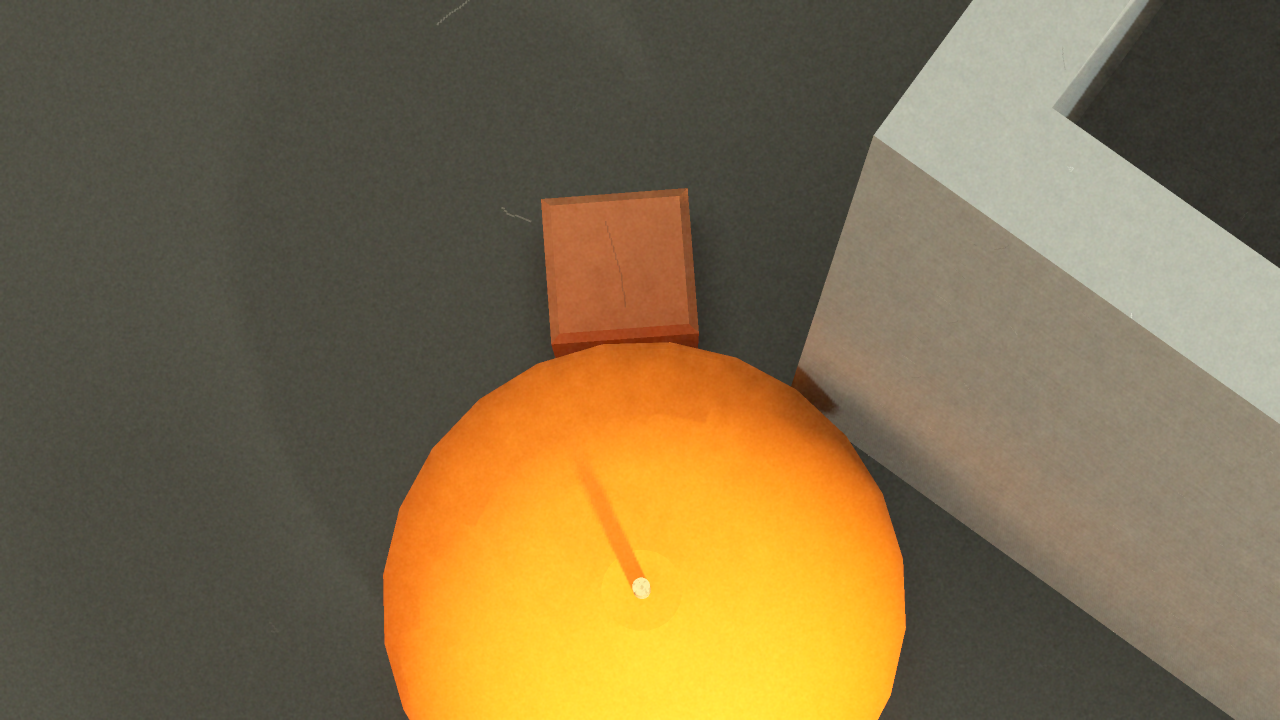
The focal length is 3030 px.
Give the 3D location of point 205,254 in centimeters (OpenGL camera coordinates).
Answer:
(-7.4, 1.8, -51.7)

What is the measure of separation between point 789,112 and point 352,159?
75 mm

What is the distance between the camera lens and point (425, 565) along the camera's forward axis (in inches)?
17.65

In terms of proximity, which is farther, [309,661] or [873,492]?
[309,661]

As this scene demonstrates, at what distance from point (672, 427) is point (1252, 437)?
15.1 centimetres

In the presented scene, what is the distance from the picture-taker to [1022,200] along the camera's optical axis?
0.293 metres

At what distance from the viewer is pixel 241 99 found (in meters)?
0.520

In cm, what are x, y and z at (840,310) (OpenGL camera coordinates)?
(2.6, 0.7, -39.9)

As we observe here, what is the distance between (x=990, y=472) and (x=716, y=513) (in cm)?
4.0

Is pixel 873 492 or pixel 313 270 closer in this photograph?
pixel 873 492

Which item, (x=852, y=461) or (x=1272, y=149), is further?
(x=1272, y=149)

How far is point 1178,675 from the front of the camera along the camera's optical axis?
19.77 inches

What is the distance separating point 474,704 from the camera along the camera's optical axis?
1.453ft

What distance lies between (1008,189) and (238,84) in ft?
0.826

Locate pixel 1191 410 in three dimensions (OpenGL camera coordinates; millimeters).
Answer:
(57, -5, -311)

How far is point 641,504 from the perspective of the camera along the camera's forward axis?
0.437m

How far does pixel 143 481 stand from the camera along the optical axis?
512 mm

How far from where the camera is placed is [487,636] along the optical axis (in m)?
0.439

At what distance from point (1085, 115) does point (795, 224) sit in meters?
0.053

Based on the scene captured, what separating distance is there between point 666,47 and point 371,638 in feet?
0.370

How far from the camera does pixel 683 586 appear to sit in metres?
0.434
